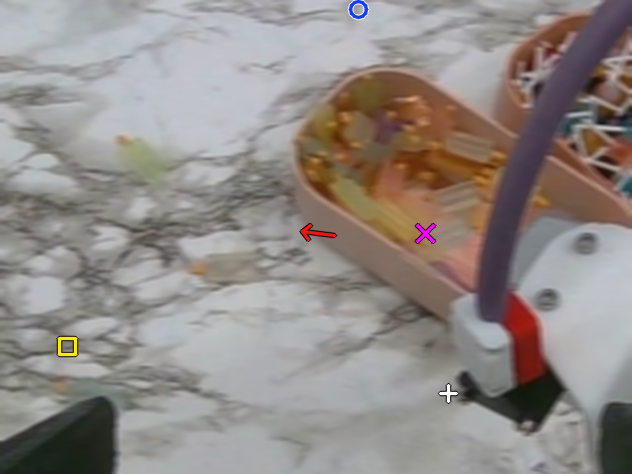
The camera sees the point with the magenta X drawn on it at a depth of 44.3 cm.
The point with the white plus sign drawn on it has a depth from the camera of 41.0 cm.
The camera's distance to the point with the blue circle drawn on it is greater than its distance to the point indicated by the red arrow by 8.5 cm.
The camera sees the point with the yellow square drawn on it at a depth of 41.5 cm.
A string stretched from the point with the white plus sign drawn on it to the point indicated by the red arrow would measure 12.0 cm.
